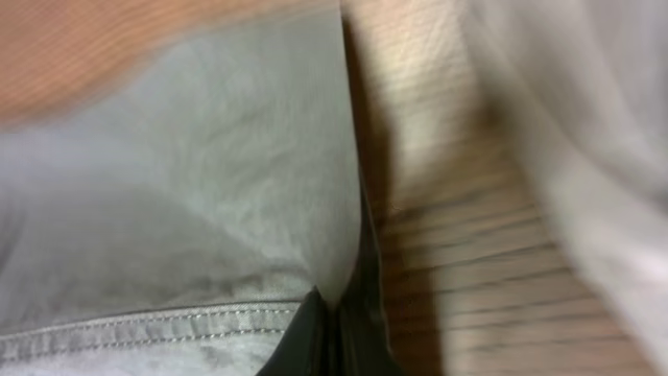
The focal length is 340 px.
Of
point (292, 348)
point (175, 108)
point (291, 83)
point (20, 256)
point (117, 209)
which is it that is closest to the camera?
point (292, 348)

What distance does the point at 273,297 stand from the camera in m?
0.171

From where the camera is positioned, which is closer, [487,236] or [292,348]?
[292,348]

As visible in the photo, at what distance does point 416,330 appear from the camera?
0.154 meters

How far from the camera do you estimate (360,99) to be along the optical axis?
135 mm

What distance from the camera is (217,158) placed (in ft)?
0.530

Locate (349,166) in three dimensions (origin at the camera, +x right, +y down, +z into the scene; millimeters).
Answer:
(8, -8, 143)

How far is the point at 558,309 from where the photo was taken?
133 mm

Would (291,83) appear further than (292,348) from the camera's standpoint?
Yes

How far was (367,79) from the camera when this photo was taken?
0.133m

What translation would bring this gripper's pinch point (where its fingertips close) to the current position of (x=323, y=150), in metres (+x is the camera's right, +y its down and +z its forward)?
(-0.003, -0.050, 0.049)

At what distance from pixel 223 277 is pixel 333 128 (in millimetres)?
99

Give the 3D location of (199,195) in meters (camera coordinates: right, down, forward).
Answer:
(-0.066, 0.005, 0.170)

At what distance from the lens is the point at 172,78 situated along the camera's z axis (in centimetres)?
15.8

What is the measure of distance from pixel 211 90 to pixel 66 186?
0.399ft

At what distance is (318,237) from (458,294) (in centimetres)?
6.5

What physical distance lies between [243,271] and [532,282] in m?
0.131

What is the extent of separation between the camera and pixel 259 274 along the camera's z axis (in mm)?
170

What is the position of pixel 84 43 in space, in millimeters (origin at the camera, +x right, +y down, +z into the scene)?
(-127, -74, 173)

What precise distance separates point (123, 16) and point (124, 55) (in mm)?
18

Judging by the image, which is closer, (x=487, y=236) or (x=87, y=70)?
(x=487, y=236)

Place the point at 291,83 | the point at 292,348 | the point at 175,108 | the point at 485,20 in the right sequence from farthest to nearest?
the point at 175,108, the point at 291,83, the point at 485,20, the point at 292,348

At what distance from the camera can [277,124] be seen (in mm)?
148

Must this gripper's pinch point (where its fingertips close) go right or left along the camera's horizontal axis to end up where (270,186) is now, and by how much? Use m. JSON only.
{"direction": "left", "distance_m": 0.027}

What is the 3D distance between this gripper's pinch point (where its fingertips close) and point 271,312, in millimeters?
89

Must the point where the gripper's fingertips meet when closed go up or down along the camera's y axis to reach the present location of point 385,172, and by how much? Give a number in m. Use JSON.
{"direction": "up", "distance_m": 0.040}

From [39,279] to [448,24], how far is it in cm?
28.7
